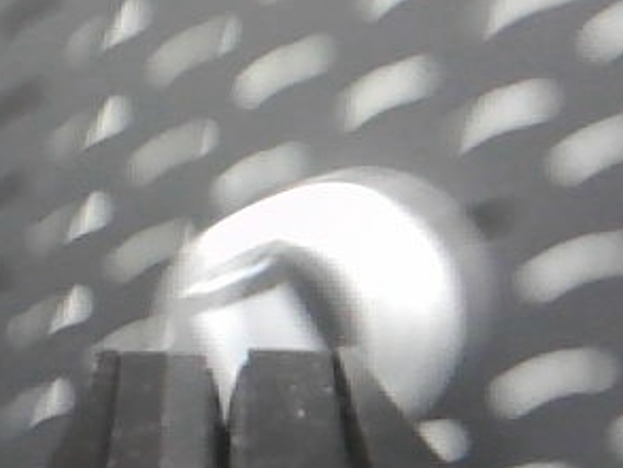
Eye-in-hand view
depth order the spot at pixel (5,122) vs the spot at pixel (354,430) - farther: The spot at pixel (5,122).
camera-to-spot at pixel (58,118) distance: 6.7in.
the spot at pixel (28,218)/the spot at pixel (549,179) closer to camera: The spot at pixel (549,179).
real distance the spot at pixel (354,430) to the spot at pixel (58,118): 3.7in.
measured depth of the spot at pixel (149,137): 6.5in.
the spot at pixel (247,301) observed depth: 5.6in.
